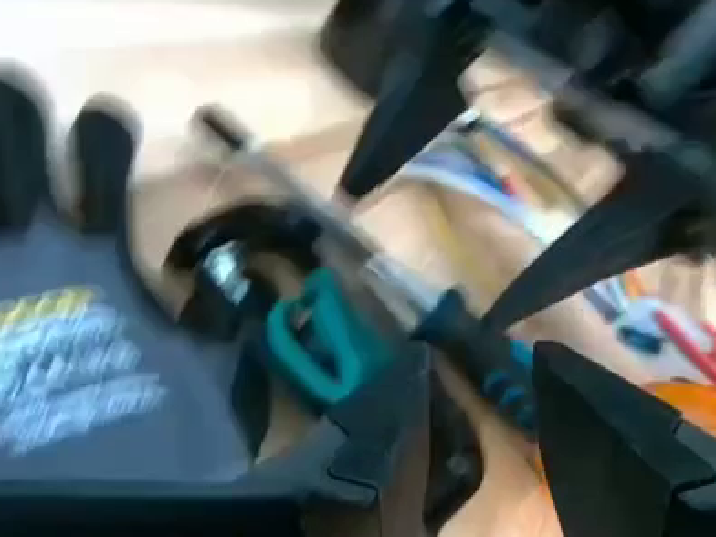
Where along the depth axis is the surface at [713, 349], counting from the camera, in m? About 0.333m from the camera.
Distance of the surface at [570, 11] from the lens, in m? I'd say 0.191m.
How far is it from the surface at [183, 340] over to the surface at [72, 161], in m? About 0.089m apart.
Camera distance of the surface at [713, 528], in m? That's 0.046m.
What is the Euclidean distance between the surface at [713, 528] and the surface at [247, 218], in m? My estimate is 0.226m.
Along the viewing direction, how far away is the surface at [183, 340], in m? Roughly 0.193m from the viewpoint.
